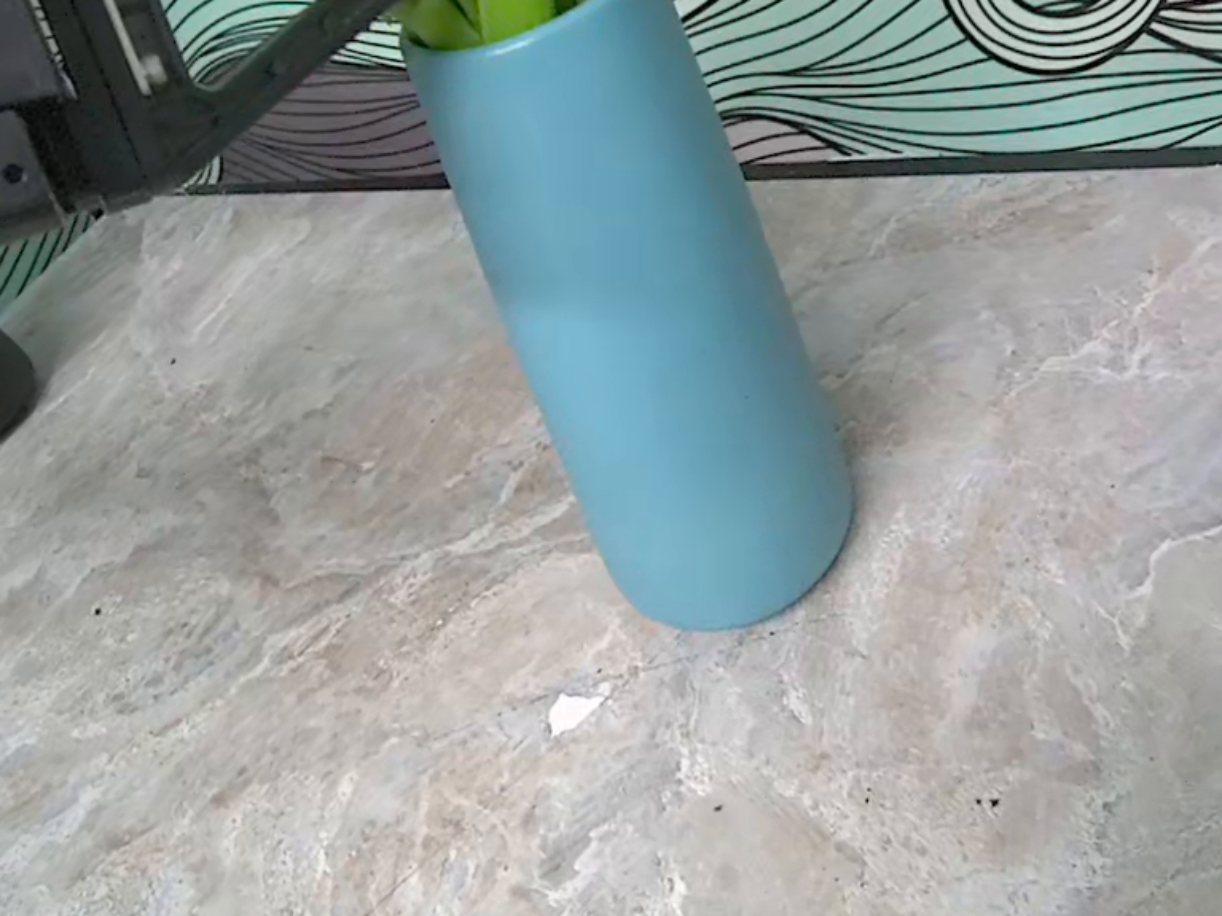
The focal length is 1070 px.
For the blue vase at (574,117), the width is 0.083 m.
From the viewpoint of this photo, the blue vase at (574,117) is 0.273 m away.
